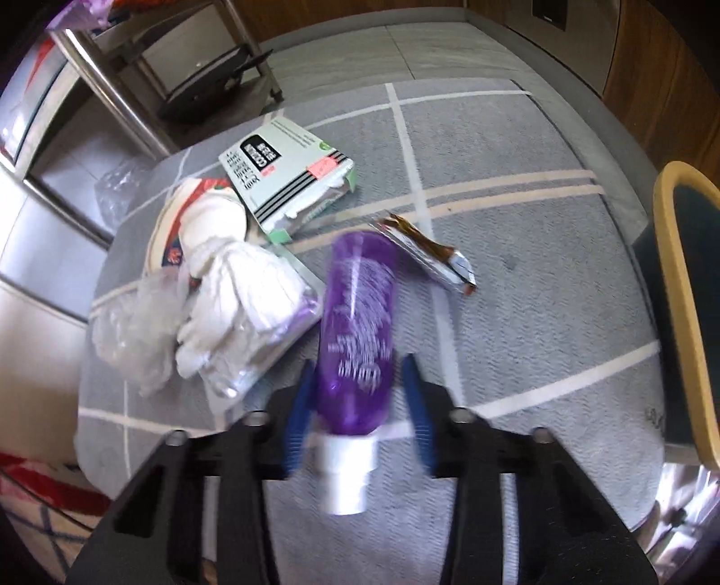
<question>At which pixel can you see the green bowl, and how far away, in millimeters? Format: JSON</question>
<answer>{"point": null, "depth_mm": null}</answer>
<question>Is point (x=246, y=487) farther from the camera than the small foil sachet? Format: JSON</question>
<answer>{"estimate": false}</answer>
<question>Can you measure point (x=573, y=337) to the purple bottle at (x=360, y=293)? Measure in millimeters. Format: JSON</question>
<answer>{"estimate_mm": 109}</answer>
